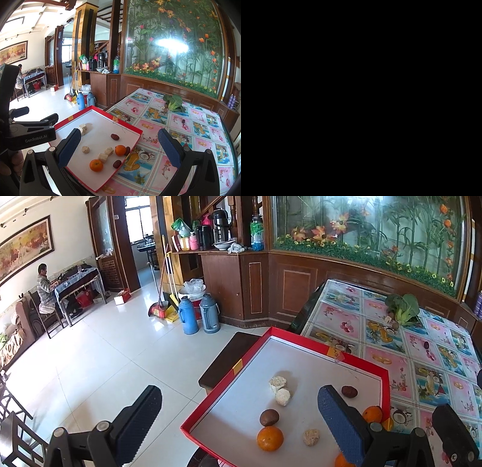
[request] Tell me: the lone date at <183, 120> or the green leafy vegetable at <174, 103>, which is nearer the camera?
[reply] The lone date, I think.
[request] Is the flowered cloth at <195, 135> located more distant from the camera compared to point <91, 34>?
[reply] no
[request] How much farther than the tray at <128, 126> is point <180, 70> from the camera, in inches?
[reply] Close to 30.3 inches.
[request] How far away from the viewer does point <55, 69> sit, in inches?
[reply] 109.3 inches or so.
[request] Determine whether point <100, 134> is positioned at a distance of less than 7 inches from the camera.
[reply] no
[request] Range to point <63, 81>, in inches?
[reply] Estimated at 124.8 inches.
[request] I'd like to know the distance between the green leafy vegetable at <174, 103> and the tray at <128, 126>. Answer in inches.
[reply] Close to 13.1 inches.
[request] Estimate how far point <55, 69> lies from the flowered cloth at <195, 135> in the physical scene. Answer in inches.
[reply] 157.5 inches
